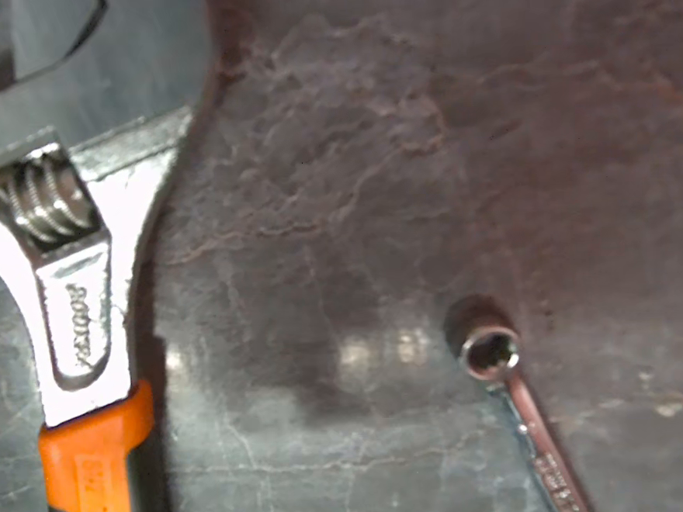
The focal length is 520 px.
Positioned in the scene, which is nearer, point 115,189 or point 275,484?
point 115,189

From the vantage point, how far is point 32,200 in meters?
0.083

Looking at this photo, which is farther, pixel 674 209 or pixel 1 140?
pixel 674 209

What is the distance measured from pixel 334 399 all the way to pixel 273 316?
23 mm

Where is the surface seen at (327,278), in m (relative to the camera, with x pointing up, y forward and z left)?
(-0.005, 0.107, 0.004)

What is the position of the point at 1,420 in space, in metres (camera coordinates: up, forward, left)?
(-0.035, 0.107, 0.077)

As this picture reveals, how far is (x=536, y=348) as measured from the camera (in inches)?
4.66

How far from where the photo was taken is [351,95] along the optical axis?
98 mm

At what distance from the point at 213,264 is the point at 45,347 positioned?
0.035 m

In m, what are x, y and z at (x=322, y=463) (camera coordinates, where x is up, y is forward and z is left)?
(-0.046, 0.121, 0.005)

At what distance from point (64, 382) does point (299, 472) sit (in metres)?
0.057

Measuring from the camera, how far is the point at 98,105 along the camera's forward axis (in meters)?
0.079

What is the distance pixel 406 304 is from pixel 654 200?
50mm

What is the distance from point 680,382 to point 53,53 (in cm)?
13.9

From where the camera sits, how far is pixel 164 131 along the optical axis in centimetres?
8.3

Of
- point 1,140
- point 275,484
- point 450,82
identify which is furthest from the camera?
point 275,484

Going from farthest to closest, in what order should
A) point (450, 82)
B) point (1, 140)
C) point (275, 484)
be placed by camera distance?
1. point (275, 484)
2. point (450, 82)
3. point (1, 140)

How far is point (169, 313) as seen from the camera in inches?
4.13

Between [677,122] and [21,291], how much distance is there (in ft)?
0.406

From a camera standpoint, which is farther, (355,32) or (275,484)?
(275,484)

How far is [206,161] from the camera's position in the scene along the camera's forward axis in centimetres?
9.7

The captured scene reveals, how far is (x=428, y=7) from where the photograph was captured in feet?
0.312

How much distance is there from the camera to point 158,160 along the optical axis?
3.32 inches
